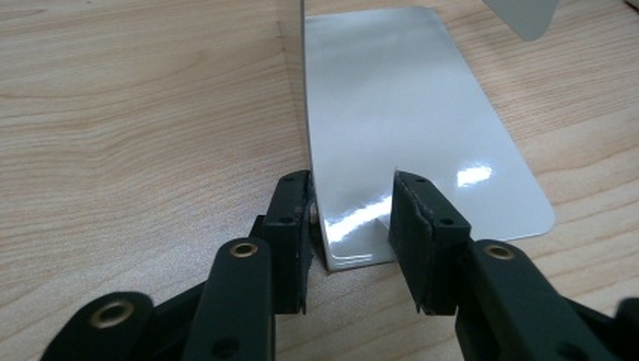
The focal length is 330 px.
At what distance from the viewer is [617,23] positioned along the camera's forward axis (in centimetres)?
18.4

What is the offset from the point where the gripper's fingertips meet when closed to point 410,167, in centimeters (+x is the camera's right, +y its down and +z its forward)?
(2.6, -1.3, 1.3)

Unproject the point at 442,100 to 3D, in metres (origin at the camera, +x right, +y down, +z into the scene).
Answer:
(0.055, -0.036, 0.147)

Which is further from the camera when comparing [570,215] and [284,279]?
[570,215]

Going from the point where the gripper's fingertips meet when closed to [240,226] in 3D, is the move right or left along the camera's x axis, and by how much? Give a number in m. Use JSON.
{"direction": "left", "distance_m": 0.037}

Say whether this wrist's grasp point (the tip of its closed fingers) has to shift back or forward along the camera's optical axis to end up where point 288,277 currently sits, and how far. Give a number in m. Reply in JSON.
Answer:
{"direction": "back", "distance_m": 0.039}

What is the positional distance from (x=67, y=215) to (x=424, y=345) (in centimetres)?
12.3

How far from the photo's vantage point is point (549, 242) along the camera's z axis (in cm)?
11.3

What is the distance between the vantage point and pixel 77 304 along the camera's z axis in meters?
0.096

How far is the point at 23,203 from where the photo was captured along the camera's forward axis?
112mm

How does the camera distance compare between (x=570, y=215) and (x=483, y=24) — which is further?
(x=483, y=24)

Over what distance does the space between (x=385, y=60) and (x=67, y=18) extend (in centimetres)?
16.3

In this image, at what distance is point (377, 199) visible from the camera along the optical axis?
119 mm

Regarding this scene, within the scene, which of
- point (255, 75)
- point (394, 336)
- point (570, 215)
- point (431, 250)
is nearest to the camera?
point (431, 250)

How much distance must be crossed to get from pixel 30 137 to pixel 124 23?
0.076 m

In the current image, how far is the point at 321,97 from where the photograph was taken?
0.145 meters

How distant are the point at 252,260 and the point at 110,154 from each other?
0.305 feet

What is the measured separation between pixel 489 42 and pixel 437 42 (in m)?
0.028

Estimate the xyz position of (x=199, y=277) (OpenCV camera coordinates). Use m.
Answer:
(-0.038, 0.030, 0.102)

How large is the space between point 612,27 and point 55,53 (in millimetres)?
290

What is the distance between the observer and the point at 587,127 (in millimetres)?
142

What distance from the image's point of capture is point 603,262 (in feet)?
0.360

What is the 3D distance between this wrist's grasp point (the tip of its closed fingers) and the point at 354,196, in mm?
7

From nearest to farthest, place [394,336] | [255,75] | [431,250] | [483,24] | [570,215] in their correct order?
[431,250] → [394,336] → [570,215] → [255,75] → [483,24]

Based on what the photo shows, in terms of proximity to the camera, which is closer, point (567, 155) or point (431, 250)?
point (431, 250)

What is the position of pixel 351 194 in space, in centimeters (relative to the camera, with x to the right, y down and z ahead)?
(1.2, 0.5, 11.9)

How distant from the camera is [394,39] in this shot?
168 mm
